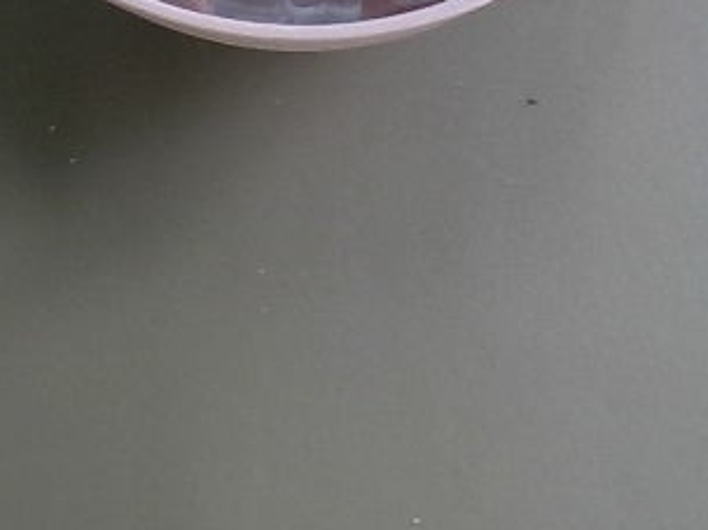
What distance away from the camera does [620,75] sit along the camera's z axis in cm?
34.1

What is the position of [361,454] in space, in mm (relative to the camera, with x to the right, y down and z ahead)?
(2, 58, 329)

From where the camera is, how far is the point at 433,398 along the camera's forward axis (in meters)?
0.331

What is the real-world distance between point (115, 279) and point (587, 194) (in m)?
0.148

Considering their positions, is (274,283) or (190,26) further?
(274,283)

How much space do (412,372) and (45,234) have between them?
120mm

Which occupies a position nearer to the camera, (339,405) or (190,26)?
(190,26)

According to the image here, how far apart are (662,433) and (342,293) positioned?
0.353 ft

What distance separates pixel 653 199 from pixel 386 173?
0.083 m

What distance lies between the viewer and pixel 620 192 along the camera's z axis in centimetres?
33.9

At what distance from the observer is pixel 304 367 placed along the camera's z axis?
329 millimetres

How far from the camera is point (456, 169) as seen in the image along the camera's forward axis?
0.336 m

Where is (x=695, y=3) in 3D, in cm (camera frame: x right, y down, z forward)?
(10.7, -8.2, 34.4)

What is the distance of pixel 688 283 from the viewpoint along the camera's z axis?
338 millimetres

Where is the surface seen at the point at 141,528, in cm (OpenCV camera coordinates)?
(-6.4, 8.0, 32.3)

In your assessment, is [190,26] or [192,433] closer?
[190,26]

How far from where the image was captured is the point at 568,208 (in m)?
0.338

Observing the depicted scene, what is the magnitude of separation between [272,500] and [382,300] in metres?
0.070

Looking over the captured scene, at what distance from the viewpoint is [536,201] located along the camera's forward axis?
337 millimetres

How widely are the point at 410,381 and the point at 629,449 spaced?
2.78 inches

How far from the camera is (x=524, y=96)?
339 millimetres
